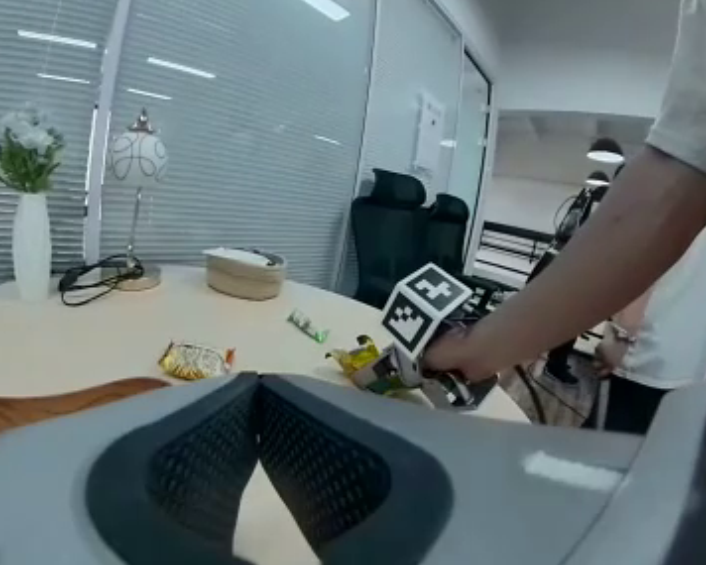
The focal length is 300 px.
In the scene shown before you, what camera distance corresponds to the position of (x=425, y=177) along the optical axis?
190.7 cm

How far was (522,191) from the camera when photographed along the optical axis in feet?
11.719

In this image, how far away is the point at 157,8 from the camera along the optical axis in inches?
19.45

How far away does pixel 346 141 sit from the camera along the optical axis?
1245 mm

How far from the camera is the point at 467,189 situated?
263.1cm

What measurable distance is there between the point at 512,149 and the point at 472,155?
121.3 cm

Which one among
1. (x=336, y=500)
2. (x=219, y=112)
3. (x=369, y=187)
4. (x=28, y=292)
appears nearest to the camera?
(x=336, y=500)

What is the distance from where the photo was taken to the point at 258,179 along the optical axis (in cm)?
96.2

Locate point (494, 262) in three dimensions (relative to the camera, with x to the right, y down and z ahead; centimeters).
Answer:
(179.6, -20.9, 387.9)

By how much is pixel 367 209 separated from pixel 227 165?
2.342 ft

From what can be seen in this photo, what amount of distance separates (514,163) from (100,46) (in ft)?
13.266

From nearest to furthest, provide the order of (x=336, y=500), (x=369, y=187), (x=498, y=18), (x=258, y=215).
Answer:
(x=336, y=500)
(x=258, y=215)
(x=369, y=187)
(x=498, y=18)

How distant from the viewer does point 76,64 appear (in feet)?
1.325

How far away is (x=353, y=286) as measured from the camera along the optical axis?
1.598 m

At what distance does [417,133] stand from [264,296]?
1488 mm

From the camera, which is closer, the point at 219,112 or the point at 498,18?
the point at 219,112

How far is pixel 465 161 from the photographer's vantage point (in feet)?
8.100

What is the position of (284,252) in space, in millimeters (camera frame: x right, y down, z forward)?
(-266, -115, 1166)

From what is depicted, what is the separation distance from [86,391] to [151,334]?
25.2 cm

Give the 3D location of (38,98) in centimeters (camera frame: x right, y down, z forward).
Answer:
(-73.2, -43.7, 36.5)

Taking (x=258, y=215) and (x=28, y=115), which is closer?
(x=28, y=115)

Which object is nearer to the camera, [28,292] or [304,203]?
[28,292]

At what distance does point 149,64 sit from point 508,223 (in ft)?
13.434
